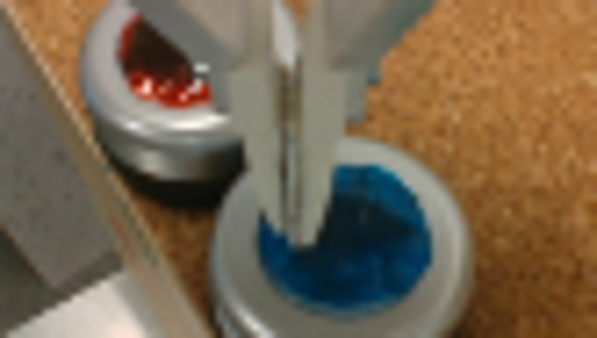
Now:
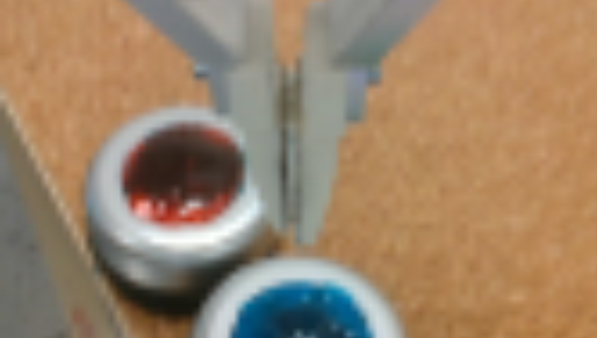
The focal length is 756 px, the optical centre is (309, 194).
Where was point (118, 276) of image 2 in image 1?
[130, 169]
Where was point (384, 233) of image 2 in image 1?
[436, 103]
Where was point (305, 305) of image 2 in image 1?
[343, 192]
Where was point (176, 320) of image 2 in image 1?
[201, 217]
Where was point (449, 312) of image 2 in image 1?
[517, 188]
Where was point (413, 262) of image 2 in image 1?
[472, 133]
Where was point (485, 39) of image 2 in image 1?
out of view
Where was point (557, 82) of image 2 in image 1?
out of view
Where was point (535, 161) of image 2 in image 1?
out of view
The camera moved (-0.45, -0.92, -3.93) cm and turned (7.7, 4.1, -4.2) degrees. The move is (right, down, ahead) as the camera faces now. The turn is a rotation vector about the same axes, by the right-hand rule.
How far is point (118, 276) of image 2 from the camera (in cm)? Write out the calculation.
Same point in image 1: (130, 169)
Lens distortion: small
With the camera's turn undone = (130, 169) rotated by (-7.7, -4.1, 4.2) degrees = (70, 256)
Disparity in x = 70 - 118 = -48 px
Pixels from centre = 70 - 309 = -239 px
Depth = (focal length * move right - pixels from centre * move ahead) / disparity = (756 * (-0.45) - (-239) * (-3.93)) / (-48) = (-340.2 - 939.27) / (-48) = -1279.47 / (-48) = 26.7 cm
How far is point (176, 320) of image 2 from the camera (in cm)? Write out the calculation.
Same point in image 1: (201, 217)
Lens distortion: small
With the camera's turn undone = (201, 217) rotated by (-7.7, -4.1, 4.2) degrees = (138, 310)
Disparity in x = 138 - 176 = -38 px
Pixels from centre = 138 - 309 = -171 px
Depth = (focal length * move right - pixels from centre * move ahead) / disparity = (756 * (-0.45) - (-171) * (-3.93)) / (-38) = (-340.2 - 672.03) / (-38) = -1012.23 / (-38) = 26.6 cm
